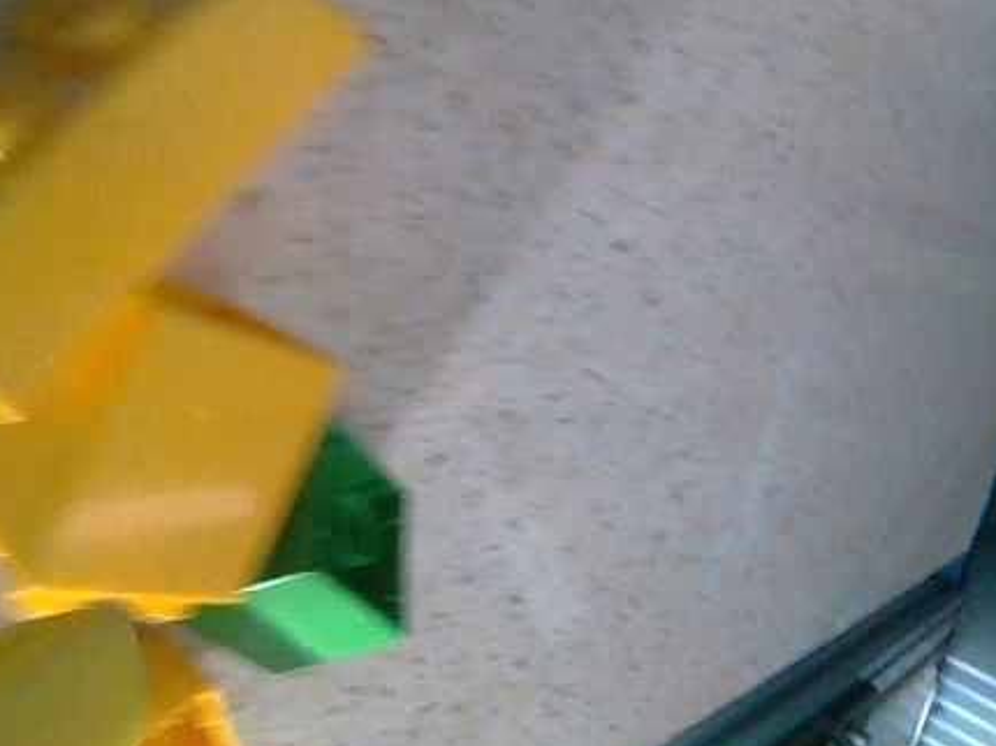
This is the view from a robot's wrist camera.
What lateral offset do the fingertips have to make up to be aligned with the yellow lego located at (x=54, y=170)? In centimeters, please. Number only. Count right as positive.
-5.6
What lateral offset do the fingertips have to make up to be aligned with the green lego located at (x=323, y=603)? In centimeters, please. Number only. Positive means right.
-4.3
If the gripper moves 1.2 cm in the direction it points, is it still short of the yellow lego located at (x=54, y=170), or not? Return a boolean.
True
How far in the gripper's pointing direction does the green lego located at (x=323, y=603) lie beyond the fingertips? In centimeters, please. Number only.
4.2
